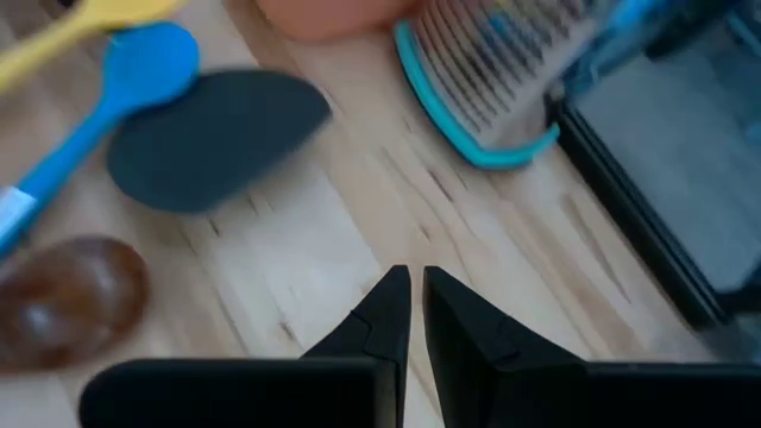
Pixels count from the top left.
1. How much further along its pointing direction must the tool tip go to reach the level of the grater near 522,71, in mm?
167
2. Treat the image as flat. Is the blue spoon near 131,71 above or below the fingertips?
above
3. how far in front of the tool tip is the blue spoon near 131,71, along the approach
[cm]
15.0
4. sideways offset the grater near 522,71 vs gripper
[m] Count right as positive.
0.080
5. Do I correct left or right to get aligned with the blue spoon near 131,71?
left
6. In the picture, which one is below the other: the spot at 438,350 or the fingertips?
the spot at 438,350
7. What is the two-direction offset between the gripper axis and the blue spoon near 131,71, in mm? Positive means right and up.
-161, 55
